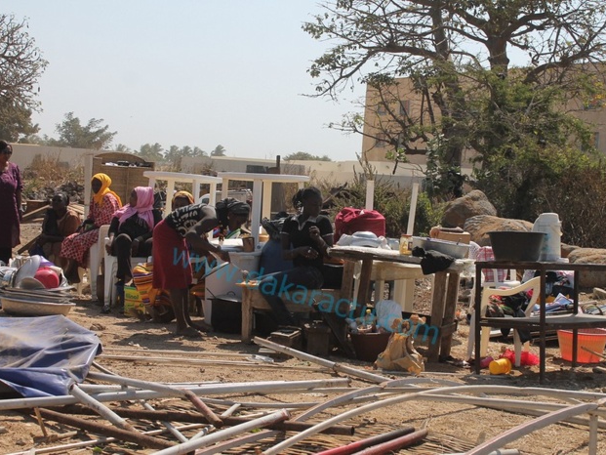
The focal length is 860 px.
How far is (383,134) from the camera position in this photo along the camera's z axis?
82.5 ft

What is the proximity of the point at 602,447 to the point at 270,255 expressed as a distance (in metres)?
4.36

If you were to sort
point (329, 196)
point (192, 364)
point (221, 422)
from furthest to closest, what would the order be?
point (329, 196) > point (192, 364) > point (221, 422)

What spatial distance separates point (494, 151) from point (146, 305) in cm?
1219

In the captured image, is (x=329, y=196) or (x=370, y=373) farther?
(x=329, y=196)

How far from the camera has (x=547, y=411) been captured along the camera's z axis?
444cm

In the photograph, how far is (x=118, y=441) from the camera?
4108mm

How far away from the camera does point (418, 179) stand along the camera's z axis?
22.2m

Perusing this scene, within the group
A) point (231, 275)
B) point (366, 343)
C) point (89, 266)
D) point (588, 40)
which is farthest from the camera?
point (588, 40)

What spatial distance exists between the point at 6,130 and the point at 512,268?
4309cm

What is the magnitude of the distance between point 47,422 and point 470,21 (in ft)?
68.7

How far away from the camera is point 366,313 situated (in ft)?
24.9

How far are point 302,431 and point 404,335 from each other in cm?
246

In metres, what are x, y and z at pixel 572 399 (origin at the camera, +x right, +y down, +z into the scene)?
(1.53, 0.98, 4.89)

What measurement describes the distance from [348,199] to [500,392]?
41.6 feet

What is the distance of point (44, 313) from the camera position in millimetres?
8086

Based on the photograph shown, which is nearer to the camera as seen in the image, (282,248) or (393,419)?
(393,419)

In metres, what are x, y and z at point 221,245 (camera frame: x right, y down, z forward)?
(-0.84, 0.19, 8.86)

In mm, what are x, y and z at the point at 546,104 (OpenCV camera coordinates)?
(5610, -2816, 19841)

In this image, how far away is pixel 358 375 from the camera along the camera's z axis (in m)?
5.43

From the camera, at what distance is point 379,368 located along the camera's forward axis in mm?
6564

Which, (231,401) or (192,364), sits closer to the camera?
(231,401)

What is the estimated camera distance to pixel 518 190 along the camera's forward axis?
1761 cm
